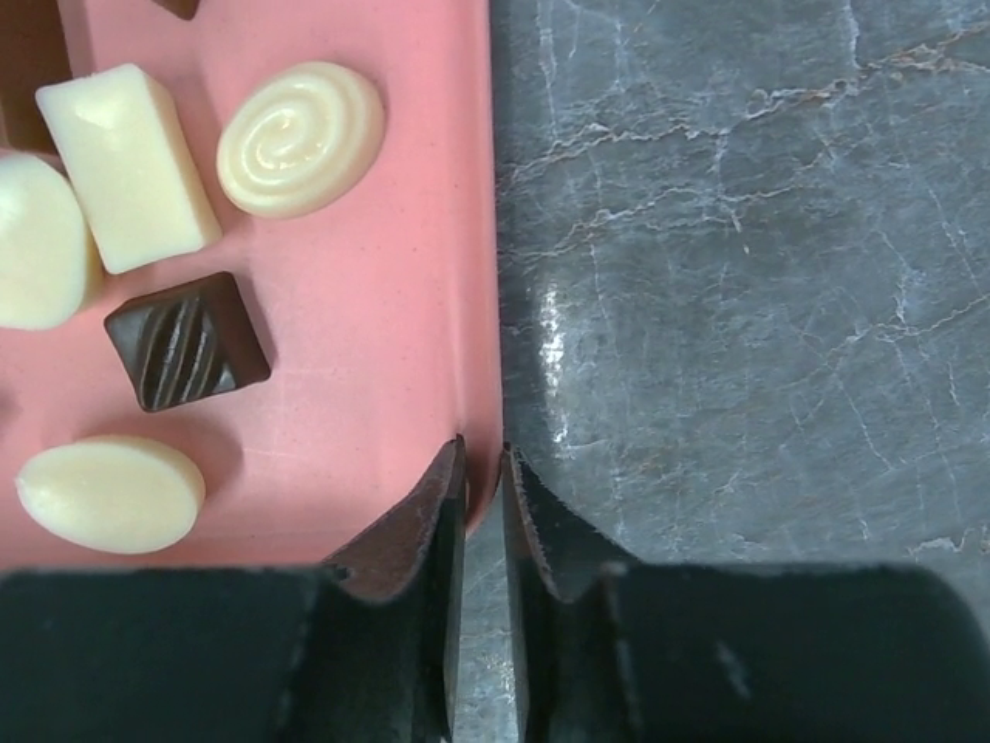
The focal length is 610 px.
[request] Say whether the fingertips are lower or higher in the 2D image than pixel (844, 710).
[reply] In the 2D image, the fingertips appear higher than pixel (844, 710).
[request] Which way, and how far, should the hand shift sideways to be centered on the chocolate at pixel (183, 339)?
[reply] Just about 6.6 cm to the left.
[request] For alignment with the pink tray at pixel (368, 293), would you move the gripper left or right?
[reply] Should be left.
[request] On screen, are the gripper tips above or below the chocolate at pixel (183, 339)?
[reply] The gripper tips appear below the chocolate at pixel (183, 339) in the camera image.
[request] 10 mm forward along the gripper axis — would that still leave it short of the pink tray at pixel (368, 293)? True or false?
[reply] true
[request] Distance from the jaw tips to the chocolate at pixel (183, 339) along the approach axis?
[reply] Around 1.1 cm forward.
